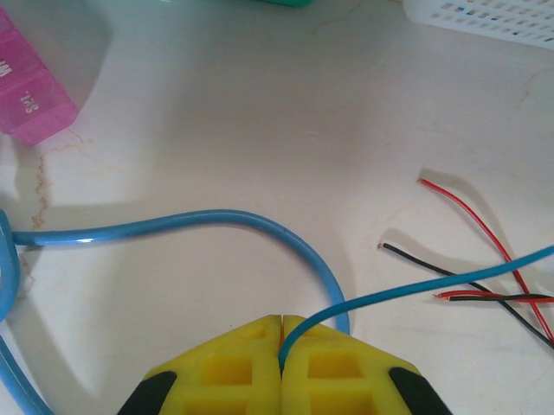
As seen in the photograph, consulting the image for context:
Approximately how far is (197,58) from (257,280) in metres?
0.160

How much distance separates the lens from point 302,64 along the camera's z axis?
255 millimetres

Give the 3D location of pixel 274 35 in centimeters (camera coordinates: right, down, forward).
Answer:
(-0.2, -12.9, 25.6)

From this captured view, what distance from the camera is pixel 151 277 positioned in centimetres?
20.4

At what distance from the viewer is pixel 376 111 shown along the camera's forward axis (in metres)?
0.258

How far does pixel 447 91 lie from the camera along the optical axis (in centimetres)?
27.4

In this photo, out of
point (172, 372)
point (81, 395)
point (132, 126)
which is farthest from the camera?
point (132, 126)

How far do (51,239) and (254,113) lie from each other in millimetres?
148

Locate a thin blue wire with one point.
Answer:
[415,290]

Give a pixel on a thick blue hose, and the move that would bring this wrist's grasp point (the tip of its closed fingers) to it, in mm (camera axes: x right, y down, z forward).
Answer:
[174, 220], offset (-66, -26, 118)

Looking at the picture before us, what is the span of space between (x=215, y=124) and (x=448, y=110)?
0.185 m

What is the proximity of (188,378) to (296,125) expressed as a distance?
20.4 centimetres

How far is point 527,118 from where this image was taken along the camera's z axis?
0.283m

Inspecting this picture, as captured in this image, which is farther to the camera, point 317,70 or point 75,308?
point 317,70

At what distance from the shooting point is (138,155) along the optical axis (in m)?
0.219

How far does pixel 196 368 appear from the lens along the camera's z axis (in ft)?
0.214

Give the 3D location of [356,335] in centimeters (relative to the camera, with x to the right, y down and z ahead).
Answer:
(5.1, 8.3, 22.0)

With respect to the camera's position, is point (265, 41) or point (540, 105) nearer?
point (265, 41)

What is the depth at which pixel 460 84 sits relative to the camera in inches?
10.93
